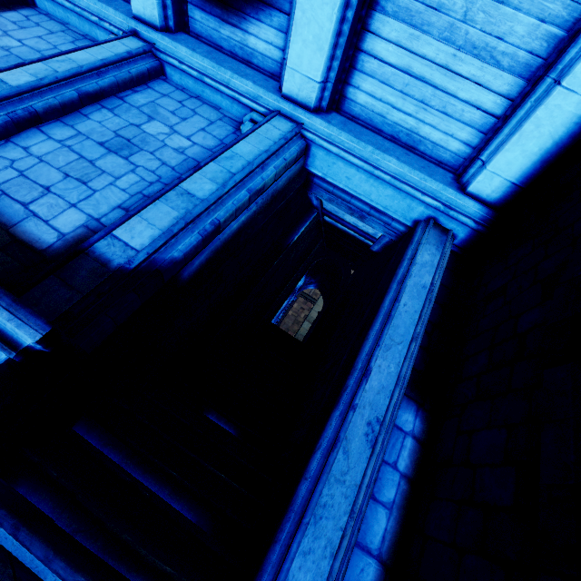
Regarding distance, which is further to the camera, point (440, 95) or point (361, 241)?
point (361, 241)

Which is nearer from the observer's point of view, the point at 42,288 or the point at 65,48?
the point at 42,288

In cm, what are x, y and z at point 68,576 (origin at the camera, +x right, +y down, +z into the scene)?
(-149, 191, 194)

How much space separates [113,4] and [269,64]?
3.11 m

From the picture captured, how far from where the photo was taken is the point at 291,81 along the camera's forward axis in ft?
14.9

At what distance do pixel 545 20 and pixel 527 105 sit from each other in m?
0.82

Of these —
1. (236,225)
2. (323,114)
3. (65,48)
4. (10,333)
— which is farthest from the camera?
(65,48)

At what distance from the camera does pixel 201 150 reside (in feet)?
14.9

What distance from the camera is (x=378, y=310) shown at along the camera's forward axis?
12.4 feet

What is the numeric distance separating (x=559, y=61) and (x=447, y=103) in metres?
1.24

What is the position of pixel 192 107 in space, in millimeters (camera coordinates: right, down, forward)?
(-1715, -3185, 5059)

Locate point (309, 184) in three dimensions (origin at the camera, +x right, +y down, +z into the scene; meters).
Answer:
(0.38, -2.15, 5.90)

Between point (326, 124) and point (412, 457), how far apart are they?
4804mm

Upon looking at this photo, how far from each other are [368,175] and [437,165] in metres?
1.11

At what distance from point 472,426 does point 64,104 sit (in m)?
6.67

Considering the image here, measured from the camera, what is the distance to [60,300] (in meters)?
2.57

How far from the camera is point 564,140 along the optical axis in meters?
3.46

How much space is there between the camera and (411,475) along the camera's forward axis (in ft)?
10.0

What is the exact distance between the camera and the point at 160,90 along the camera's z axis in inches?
202

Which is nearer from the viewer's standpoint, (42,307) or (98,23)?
(42,307)

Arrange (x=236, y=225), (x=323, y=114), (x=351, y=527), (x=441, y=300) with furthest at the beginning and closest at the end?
(x=323, y=114) → (x=441, y=300) → (x=236, y=225) → (x=351, y=527)

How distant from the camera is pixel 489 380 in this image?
3035 mm

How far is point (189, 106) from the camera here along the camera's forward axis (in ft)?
16.6
